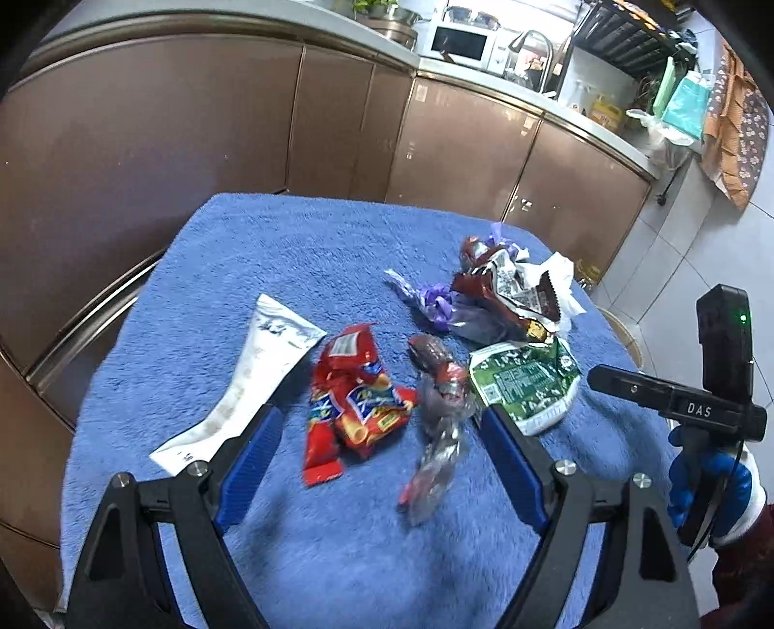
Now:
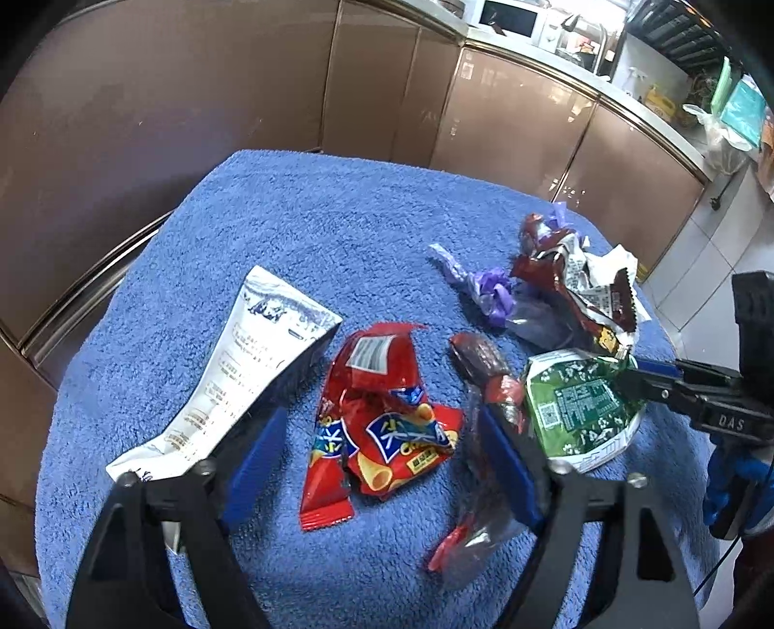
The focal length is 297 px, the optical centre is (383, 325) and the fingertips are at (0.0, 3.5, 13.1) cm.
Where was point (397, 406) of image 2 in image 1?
[366, 378]
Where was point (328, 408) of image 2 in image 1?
[318, 391]
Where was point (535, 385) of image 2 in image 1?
[477, 372]
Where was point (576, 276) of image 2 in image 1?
[508, 283]
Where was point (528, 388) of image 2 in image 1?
[471, 375]
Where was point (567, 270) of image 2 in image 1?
[497, 280]
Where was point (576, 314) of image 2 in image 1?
[506, 313]
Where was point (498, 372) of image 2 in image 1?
[444, 361]
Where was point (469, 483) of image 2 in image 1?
[425, 439]
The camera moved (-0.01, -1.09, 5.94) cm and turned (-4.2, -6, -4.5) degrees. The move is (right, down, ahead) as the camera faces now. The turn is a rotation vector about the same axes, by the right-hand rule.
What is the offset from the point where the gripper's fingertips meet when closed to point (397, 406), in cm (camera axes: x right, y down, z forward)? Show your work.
In image 1: (366, 378)
Lens distortion: small
With the camera's turn undone = (366, 378) rotated by (4.2, 6, 4.5) degrees = (394, 355)
Shift in y = 355 − 406 = -51 px
Pixels from centre = 355 − 325 = 30 px
Depth = (focal length × move down − pixels from centre × move ahead) / shift = (297 × (-1.09) − 30 × 5.94) / (-51) = (-323.73 − 178.2) / (-51) = -501.93 / (-51) = 9.8 cm
Right of the camera = (x − centre x) × depth / focal length = (397 − 383) × 9.8 / 297 = 0.5 cm
Down from the camera = (y − centre y) × depth / focal length = (406 − 325) × 9.8 / 297 = 2.7 cm
From the fingertips = (right, down, depth) − fingertips = (0.5, 2.7, 9.8) − (0.0, 3.5, 13.1) = (0.5, -0.8, -3.3) cm
Is that point where the fingertips would close? maybe
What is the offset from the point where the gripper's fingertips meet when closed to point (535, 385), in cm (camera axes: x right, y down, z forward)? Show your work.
In image 1: (477, 372)
Lens distortion: too large to triangulate
Depth by eye ≈ 14.5 cm
Right of the camera ≈ 8.3 cm
Down from the camera ≈ 3.3 cm
From the fingertips = (right, down, depth) − fingertips = (8.3, 3.3, 14.5) − (0.0, 3.5, 13.1) = (8.3, -0.2, 1.4) cm
Is that point where the fingertips would close? no
